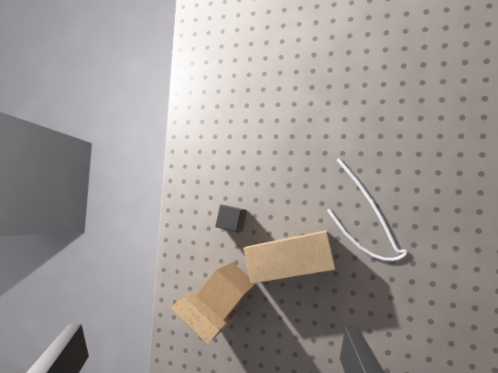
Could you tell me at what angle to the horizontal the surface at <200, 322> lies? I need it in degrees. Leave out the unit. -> 12
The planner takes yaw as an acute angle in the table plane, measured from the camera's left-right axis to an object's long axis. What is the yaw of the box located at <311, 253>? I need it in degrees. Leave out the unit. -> 12
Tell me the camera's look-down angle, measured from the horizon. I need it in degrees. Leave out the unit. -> 74
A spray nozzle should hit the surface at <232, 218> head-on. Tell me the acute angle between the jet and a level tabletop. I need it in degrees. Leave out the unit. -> 89
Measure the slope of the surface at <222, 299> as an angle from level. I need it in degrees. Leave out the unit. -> 0
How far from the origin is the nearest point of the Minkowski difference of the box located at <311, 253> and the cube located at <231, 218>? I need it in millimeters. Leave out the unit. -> 21
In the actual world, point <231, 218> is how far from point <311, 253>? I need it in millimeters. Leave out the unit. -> 107
